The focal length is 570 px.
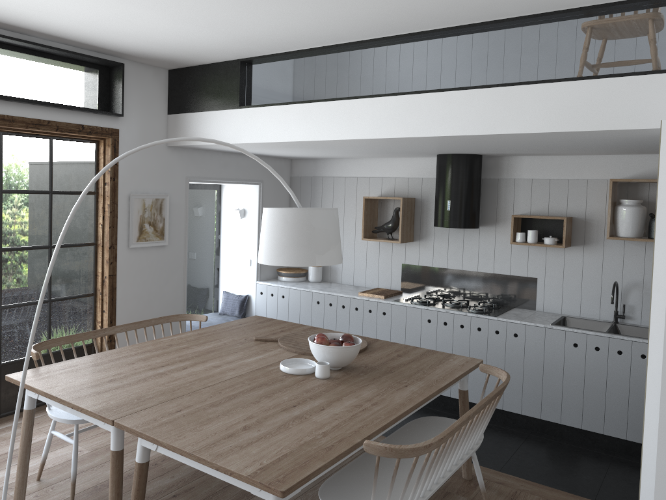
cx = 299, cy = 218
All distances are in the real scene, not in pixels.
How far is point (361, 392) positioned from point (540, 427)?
99.6 inches

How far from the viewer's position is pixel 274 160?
6581 millimetres

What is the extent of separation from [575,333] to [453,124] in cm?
208

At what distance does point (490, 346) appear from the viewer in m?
4.90

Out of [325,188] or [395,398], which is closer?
[395,398]

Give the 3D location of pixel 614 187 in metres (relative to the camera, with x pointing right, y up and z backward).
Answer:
(2.56, 0.25, -4.68)

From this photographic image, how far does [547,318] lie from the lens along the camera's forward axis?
491 centimetres

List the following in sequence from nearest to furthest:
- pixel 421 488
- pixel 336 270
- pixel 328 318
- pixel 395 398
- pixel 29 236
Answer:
1. pixel 421 488
2. pixel 395 398
3. pixel 29 236
4. pixel 328 318
5. pixel 336 270

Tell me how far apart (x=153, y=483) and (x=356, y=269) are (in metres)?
3.41

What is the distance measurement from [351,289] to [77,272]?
2.75 metres

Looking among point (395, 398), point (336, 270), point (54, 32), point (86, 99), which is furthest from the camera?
point (336, 270)

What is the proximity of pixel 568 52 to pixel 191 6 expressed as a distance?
222 cm

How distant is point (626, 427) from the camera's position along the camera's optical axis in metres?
4.31

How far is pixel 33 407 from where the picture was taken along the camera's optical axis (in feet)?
10.0

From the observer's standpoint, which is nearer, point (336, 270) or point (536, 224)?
point (536, 224)

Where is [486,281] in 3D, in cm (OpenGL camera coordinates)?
(178, -59, -548)

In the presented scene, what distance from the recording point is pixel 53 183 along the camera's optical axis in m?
4.57

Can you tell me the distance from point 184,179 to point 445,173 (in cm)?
245

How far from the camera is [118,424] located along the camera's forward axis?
2475 mm

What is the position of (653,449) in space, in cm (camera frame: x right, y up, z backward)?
(111, -72, -180)

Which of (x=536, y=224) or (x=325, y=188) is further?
(x=325, y=188)

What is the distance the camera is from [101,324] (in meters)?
4.91

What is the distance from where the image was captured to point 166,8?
348 cm
